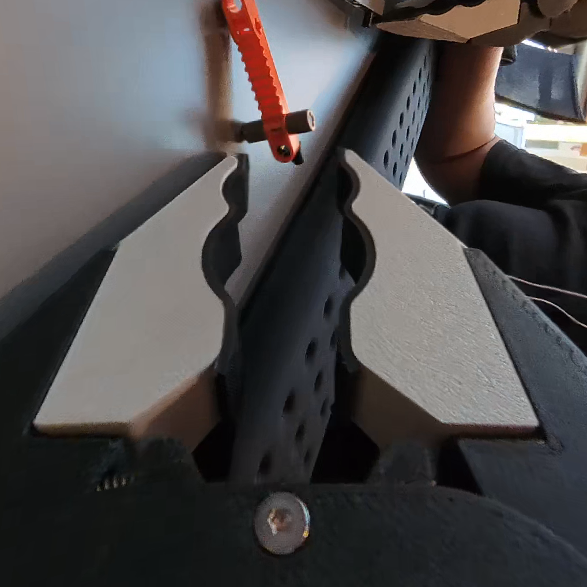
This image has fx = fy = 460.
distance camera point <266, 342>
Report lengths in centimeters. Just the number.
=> 16.8
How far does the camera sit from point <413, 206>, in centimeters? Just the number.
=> 10.5
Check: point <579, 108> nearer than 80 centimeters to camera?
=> No.
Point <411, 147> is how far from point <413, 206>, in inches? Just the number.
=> 10.5
